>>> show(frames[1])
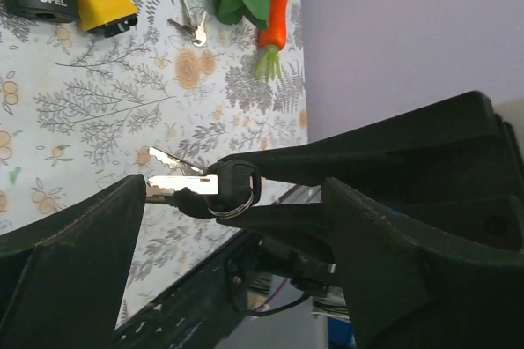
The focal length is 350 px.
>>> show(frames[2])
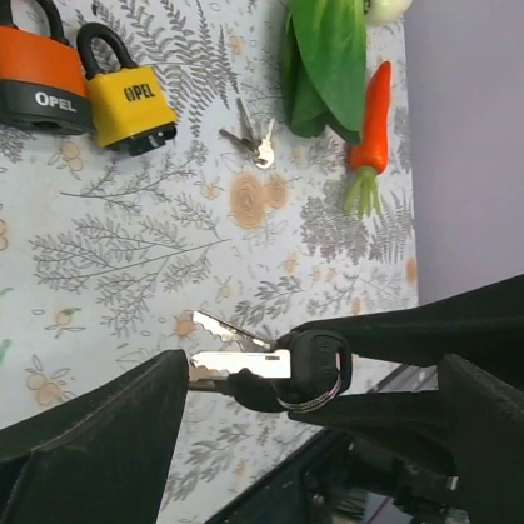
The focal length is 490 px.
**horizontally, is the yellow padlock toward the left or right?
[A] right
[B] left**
B

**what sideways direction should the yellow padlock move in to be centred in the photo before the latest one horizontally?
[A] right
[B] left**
A

